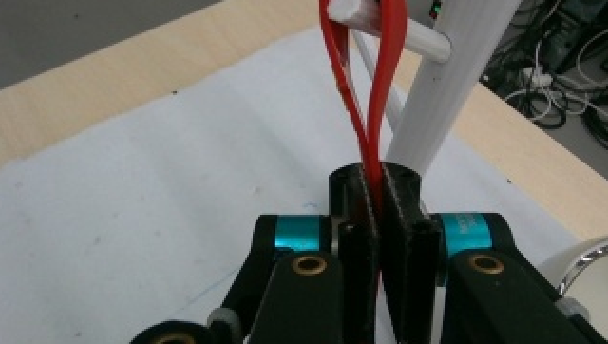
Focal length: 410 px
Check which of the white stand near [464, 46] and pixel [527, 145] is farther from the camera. pixel [527, 145]
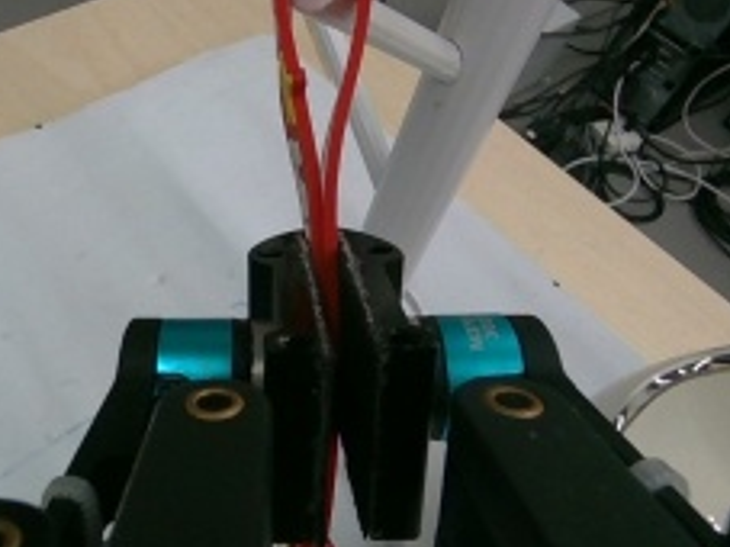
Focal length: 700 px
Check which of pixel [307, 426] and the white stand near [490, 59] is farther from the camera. the white stand near [490, 59]
